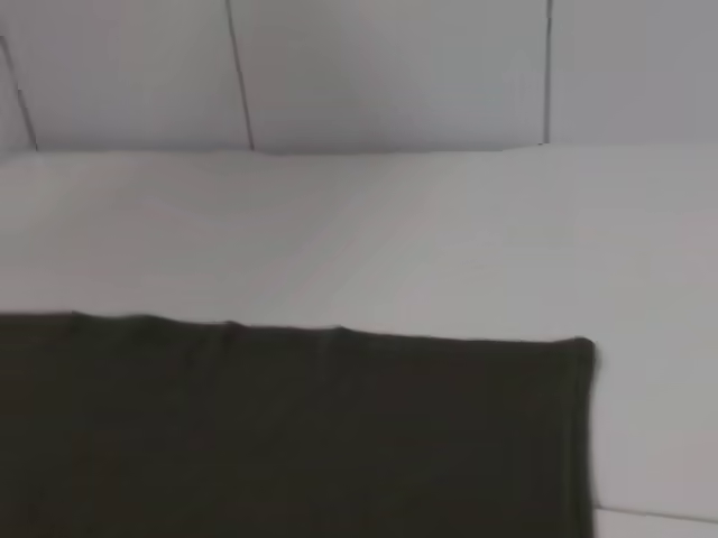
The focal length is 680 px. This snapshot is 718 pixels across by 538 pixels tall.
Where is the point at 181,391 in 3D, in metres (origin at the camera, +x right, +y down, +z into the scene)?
(-0.117, 0.076, 0.432)

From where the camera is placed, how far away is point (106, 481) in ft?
1.192

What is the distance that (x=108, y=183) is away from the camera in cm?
86.8

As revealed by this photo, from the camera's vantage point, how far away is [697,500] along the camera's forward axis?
0.313 metres

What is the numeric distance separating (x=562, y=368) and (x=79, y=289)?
408 mm

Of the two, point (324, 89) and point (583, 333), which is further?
point (324, 89)

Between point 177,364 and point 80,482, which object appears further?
point 177,364

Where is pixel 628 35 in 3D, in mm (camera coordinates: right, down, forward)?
(284, -255, 740)

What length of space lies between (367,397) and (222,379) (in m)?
0.099

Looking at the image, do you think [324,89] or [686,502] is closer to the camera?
[686,502]

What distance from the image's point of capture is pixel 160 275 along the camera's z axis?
0.601 meters

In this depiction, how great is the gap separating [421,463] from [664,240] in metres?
0.334

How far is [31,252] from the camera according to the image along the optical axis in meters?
0.678

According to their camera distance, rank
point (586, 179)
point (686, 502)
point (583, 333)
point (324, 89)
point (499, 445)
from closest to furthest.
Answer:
point (686, 502)
point (499, 445)
point (583, 333)
point (586, 179)
point (324, 89)

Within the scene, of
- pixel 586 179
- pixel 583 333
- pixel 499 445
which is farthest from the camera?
pixel 586 179

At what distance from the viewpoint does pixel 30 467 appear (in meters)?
0.379

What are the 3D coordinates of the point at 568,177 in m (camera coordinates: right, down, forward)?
(0.217, -0.101, 0.732)

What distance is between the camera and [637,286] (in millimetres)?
503

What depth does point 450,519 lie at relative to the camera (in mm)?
316

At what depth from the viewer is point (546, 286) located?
515 mm

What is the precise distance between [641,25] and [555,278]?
0.370 metres

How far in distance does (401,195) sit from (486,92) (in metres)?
0.184

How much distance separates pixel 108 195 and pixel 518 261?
0.518 meters
